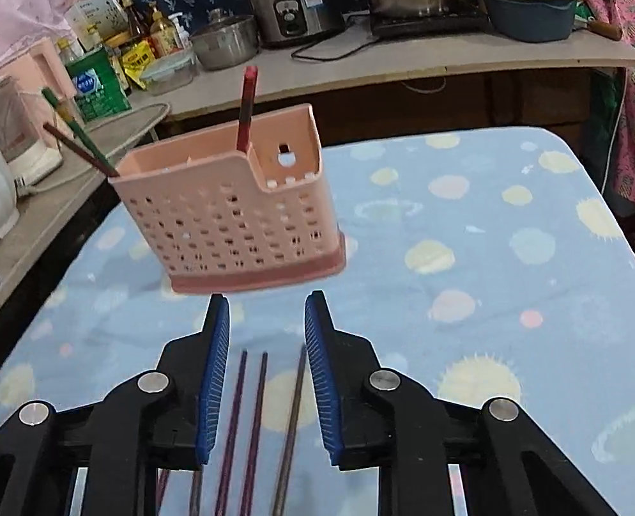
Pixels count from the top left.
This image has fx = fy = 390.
Q: For the log: distance between point x=582, y=22 and point x=282, y=320 in cm?
A: 102.6 centimeters
Q: For the log: distance between point x=356, y=62 and point x=414, y=232 in cm?
A: 50.1 centimeters
Q: For the log: distance between point x=540, y=225 and point x=361, y=279 in cm?
A: 19.1 centimeters
Q: Which is closer: point x=540, y=225, point x=356, y=62?
A: point x=540, y=225
Q: How far back from the lens is point x=361, y=279 in cm?
A: 36.3 centimeters
Q: Of point x=183, y=45 and point x=282, y=320, which is a longer way from the camera?
A: point x=183, y=45
Q: How do point x=414, y=232 and point x=582, y=22 compare, which is closer to the camera?
A: point x=414, y=232
